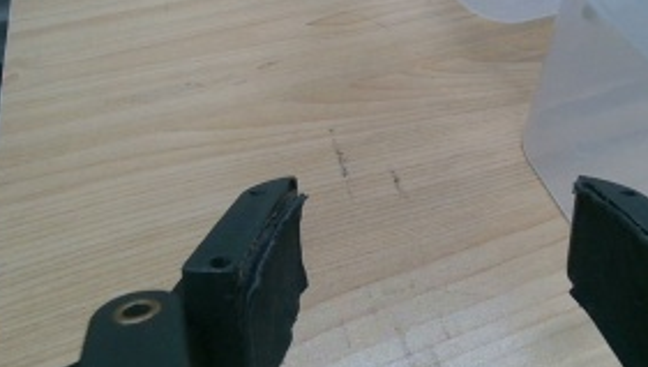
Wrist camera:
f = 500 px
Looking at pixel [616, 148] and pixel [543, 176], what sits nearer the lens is pixel [616, 148].
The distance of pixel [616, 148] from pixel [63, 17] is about 301 mm.
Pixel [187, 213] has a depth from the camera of 222 mm.
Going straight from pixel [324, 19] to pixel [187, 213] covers 139 mm.
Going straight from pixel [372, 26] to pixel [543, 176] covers 132 mm.
